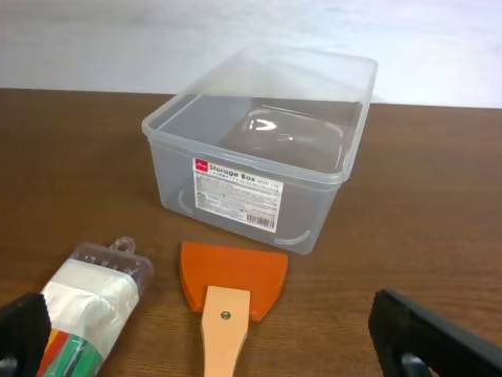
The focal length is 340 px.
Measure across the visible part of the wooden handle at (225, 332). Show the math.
Physical span ≈ 3.2 cm
Edge pixels: (201, 329), (246, 336)
Span in the image = √((246 - 201)² + (336 - 329)²) = 46 px
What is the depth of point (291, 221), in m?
0.291
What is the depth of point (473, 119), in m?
0.550
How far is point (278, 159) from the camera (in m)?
0.444
